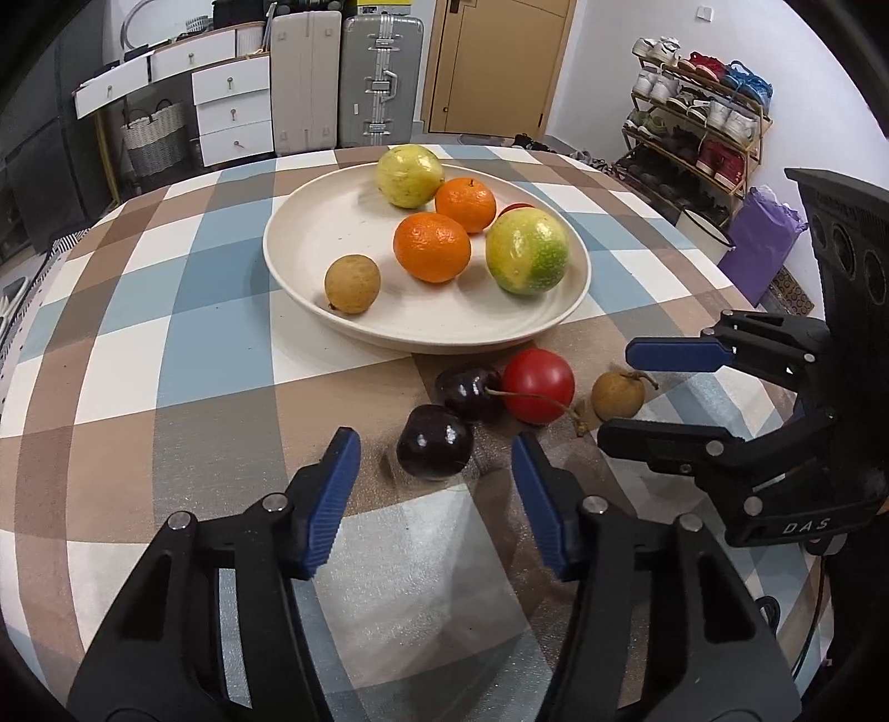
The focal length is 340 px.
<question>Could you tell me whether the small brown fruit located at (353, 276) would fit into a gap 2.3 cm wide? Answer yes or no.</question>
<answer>No</answer>
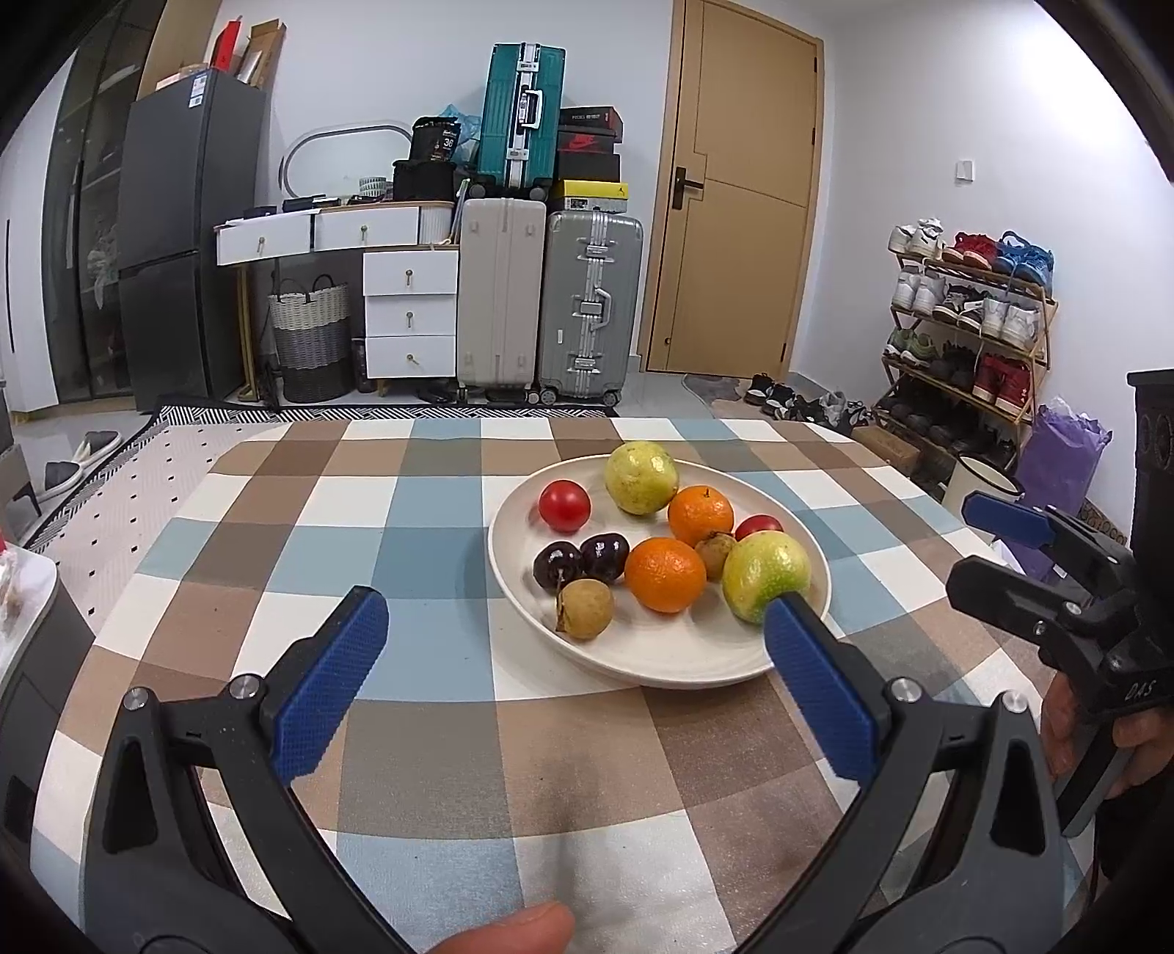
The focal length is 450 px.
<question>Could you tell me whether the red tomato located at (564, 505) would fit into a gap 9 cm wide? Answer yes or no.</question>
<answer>Yes</answer>
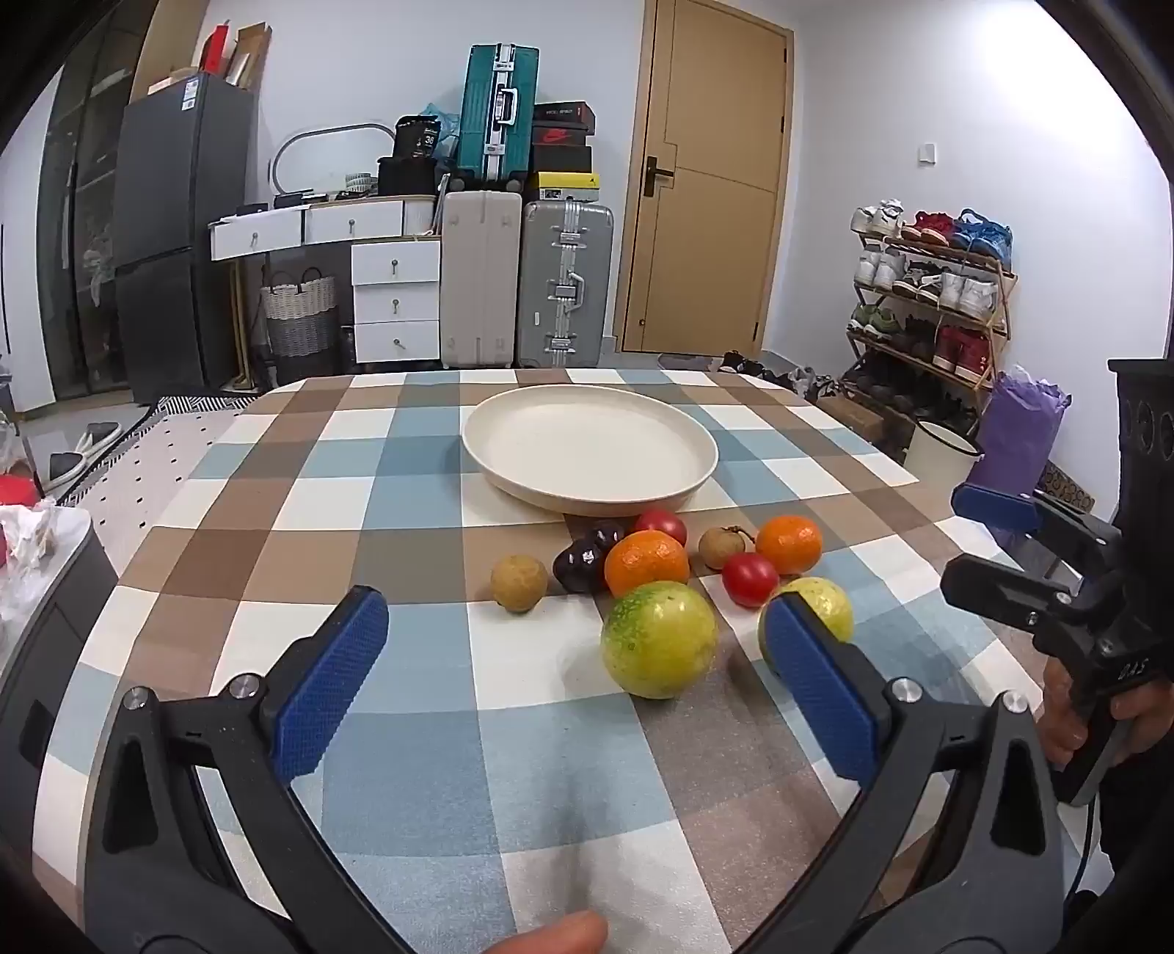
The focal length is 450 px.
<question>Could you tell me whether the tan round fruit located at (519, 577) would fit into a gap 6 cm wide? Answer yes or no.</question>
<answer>Yes</answer>
